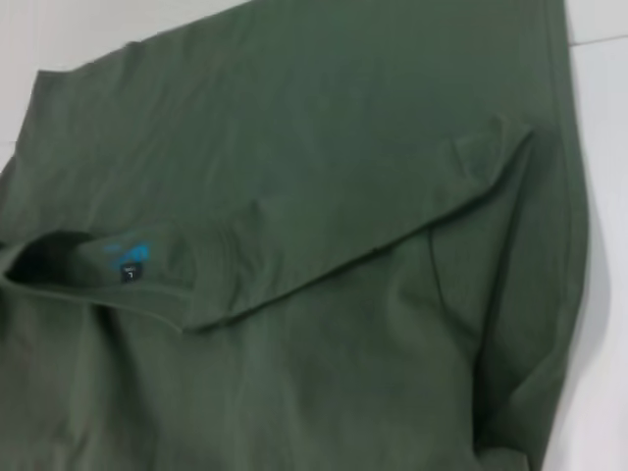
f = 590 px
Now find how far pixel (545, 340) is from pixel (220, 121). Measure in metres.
0.305 metres.
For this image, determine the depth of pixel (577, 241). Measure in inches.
11.0 inches.
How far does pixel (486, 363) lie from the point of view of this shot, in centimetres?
27.0 centimetres.
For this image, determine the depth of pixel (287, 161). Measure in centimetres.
40.9 centimetres.
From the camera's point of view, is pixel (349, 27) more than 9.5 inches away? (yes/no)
Yes.
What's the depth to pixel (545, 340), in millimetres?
264 millimetres.
